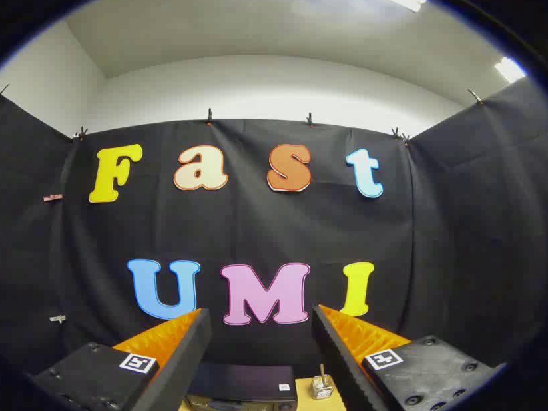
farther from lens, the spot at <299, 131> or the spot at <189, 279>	spot at <299, 131>
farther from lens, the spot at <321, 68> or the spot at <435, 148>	spot at <321, 68>
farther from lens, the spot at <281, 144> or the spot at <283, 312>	spot at <281, 144>
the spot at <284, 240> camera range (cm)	87.9
